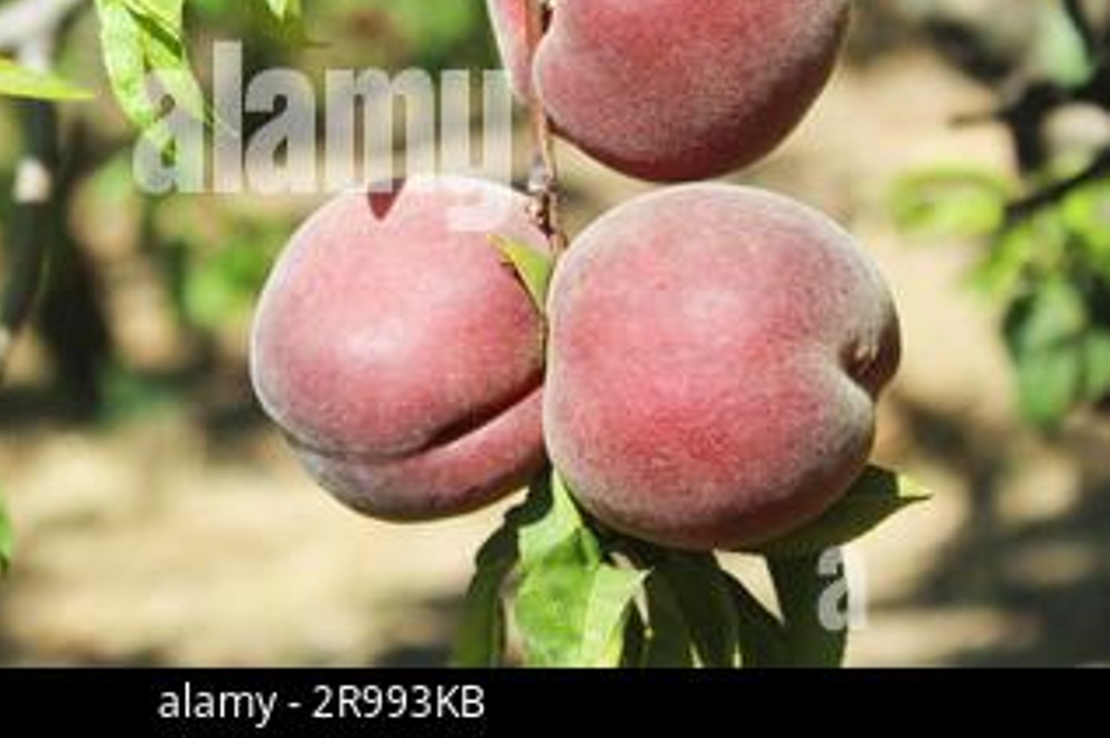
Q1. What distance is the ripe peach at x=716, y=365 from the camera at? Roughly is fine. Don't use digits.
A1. Seventy-four centimetres.

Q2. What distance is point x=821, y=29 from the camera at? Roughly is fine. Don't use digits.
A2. Seventy-seven centimetres.

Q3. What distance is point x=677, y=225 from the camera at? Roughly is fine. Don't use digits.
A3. Seventy-six centimetres.

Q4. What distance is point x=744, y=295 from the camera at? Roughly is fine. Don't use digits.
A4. Seventy-five centimetres.

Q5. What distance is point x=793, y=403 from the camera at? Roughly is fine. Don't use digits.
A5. Seventy-four centimetres.

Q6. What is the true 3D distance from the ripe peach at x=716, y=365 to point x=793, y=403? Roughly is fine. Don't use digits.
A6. Two centimetres.

